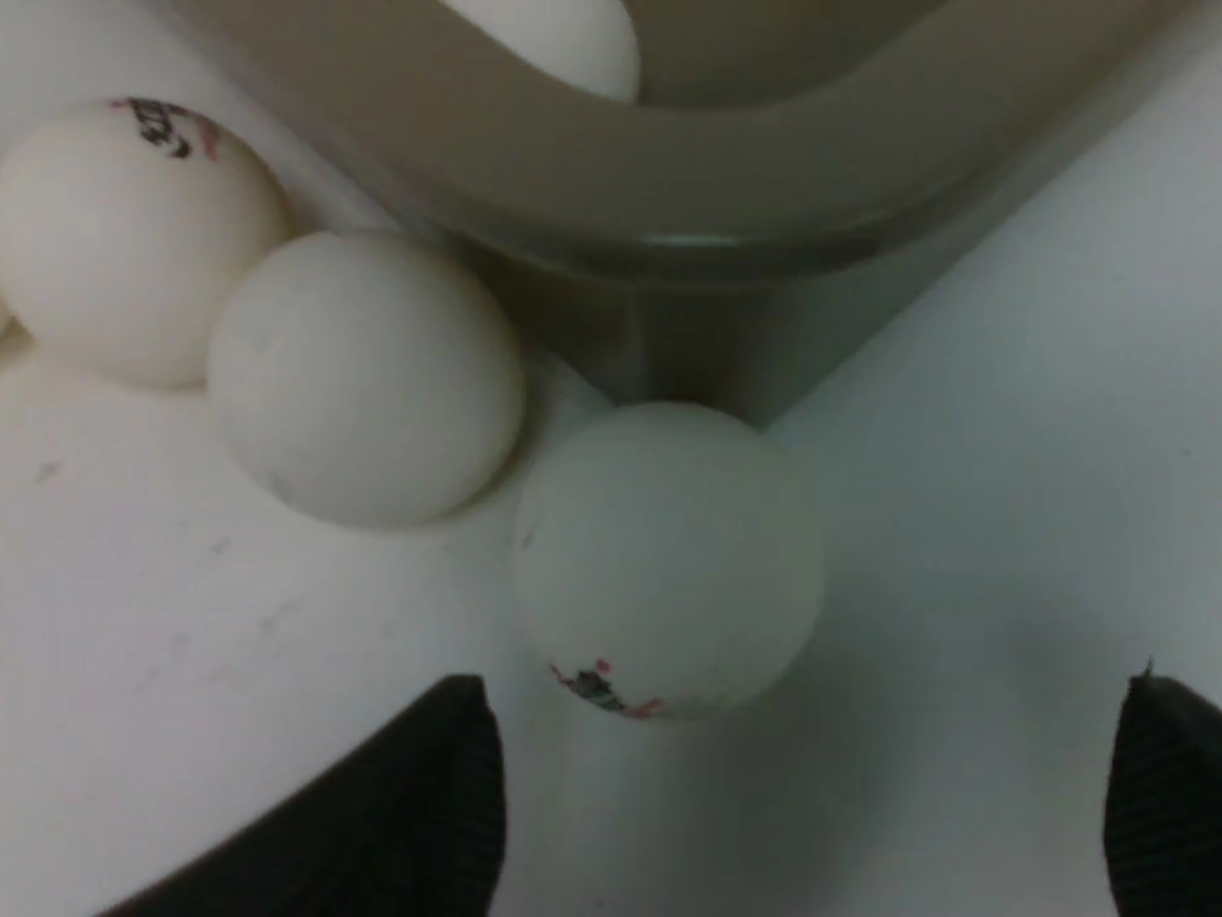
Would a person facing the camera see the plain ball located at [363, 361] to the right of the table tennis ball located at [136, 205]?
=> no
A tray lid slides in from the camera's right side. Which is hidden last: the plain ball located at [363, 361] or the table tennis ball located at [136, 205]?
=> the table tennis ball
